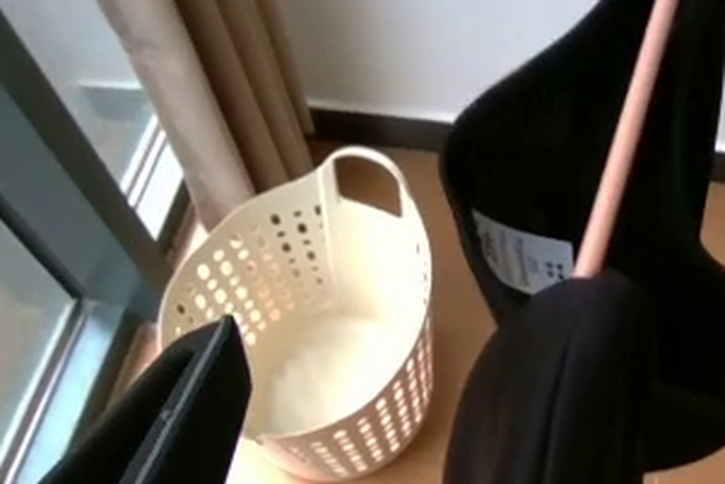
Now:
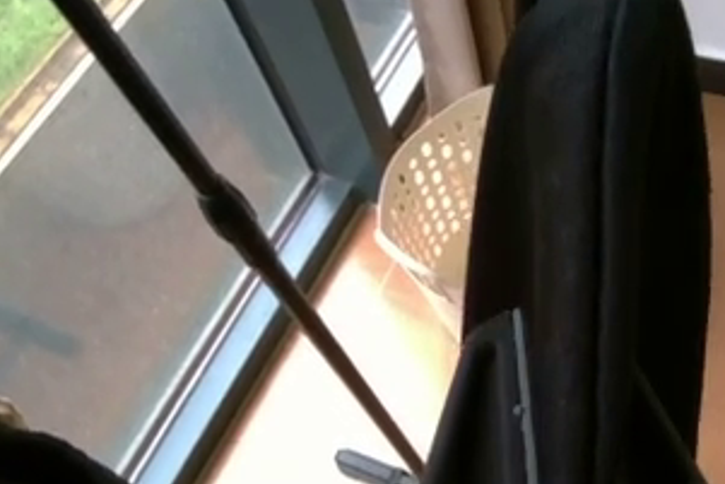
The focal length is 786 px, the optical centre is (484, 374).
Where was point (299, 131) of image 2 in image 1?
[51, 259]
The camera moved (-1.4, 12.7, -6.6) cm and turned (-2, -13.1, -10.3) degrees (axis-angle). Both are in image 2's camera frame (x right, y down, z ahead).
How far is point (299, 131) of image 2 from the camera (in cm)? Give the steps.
In image 1: (51, 259)
Lens distortion: small
Corrected for the turn = (51, 259) rotated by (2, 13.1, 10.3) degrees = (286, 188)
Disparity in y = 188 - 131 = 57 px
Pixels from centre = 188 - 374 = -186 px
Depth = (focal length * move down - pixels from centre * move ahead) / disparity = (786 * 12.7 - (-186) * (-6.6)) / 57 = (9982.2 - 1227.6) / 57 = 8754.6 / 57 = 153.6 cm
